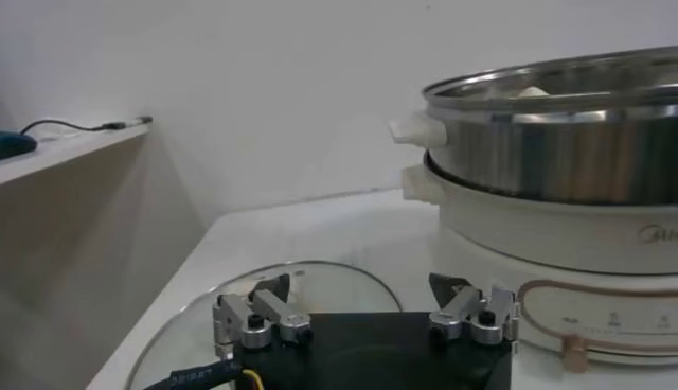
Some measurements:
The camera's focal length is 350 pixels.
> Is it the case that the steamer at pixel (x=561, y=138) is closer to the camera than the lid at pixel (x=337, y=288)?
Yes
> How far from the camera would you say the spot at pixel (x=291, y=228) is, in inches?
It's about 24.4in away.
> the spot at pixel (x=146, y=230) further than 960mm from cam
No
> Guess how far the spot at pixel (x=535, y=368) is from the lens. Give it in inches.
Looks like 11.5in.
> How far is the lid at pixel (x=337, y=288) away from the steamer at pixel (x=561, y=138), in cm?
The distance is about 29.4cm.
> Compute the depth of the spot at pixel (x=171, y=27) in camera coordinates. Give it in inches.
It's roughly 24.2in from the lens.
